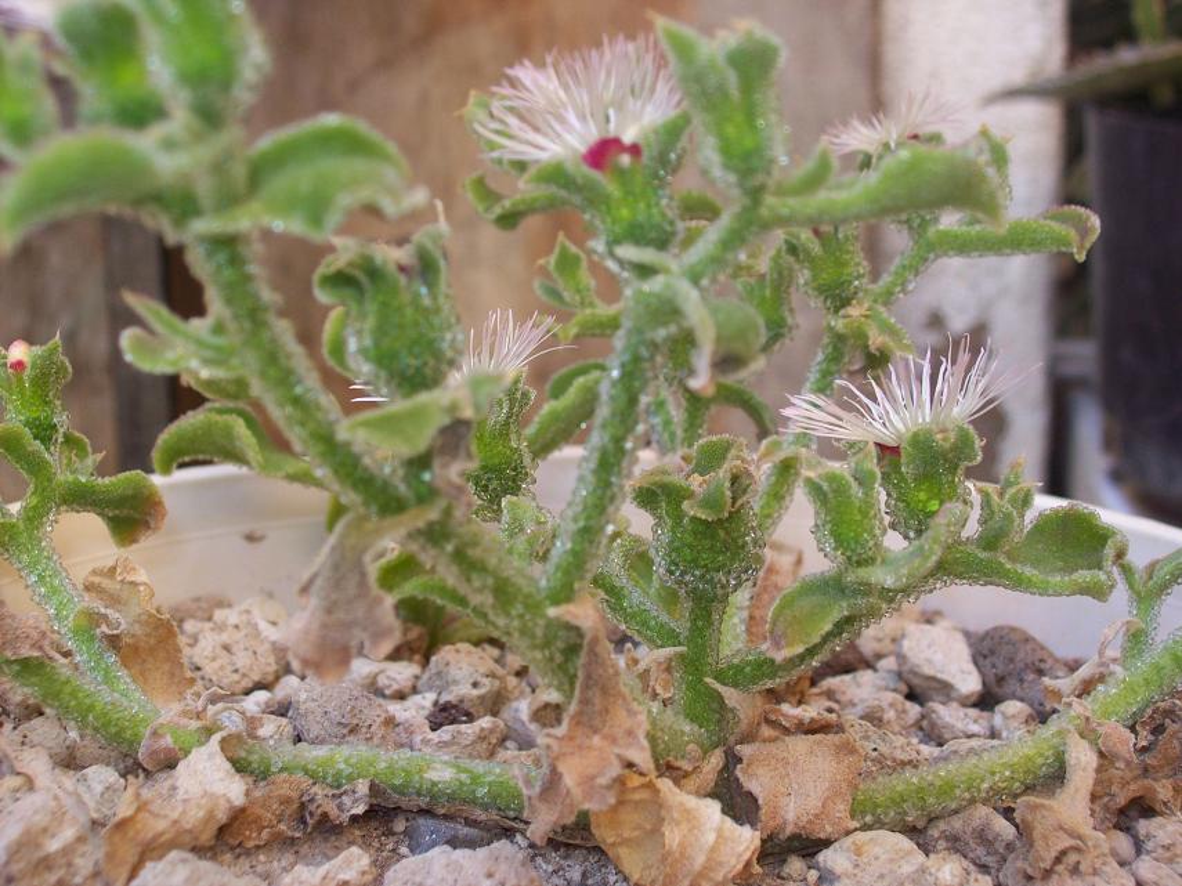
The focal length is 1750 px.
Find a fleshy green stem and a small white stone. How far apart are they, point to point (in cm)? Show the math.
Fleshy green stem: pixel (603, 459), depth ≈ 14.2 cm
Small white stone: pixel (937, 664), depth ≈ 19.9 cm
Gap in the image plane ≈ 4.5 cm
Depth gap = 19.9 − 14.2 = 5.7 cm
Distance = √(gap in the image plane² + depth gap²) = √(4.5² + 5.7²) = 7.3 cm
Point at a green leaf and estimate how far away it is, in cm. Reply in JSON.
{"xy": [899, 190], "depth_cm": 13.3}
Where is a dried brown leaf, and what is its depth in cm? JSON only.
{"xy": [589, 733], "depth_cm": 14.2}
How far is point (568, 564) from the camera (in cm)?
14.3
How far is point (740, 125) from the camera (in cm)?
13.2
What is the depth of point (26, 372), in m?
0.182
